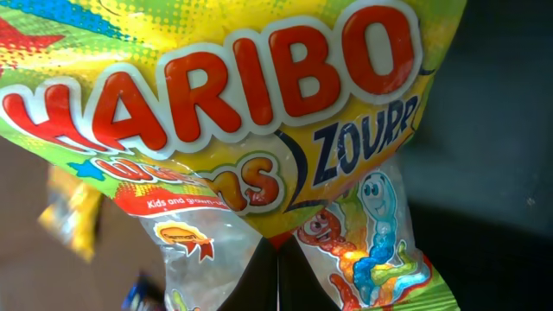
Between the spot at pixel (542, 111) and the spot at pixel (447, 259), the one lying at greater depth is the spot at pixel (447, 259).
From the lens, the container seen at (492, 130) is about 18.6 cm away.
Given the spot at pixel (503, 213) and the spot at pixel (89, 247), the farther one from the lens is the spot at pixel (89, 247).
From the viewpoint of this photo, the spot at pixel (549, 234) is 17.7 cm away.
From where the picture was taken, the spot at pixel (471, 293) is about 20.2 cm away.
The Euclidean distance from the spot at pixel (549, 234) to the container seen at (492, 130) measures 7.4 cm.
The spot at pixel (460, 169) and the spot at pixel (471, 293) are 9.1 cm apart.
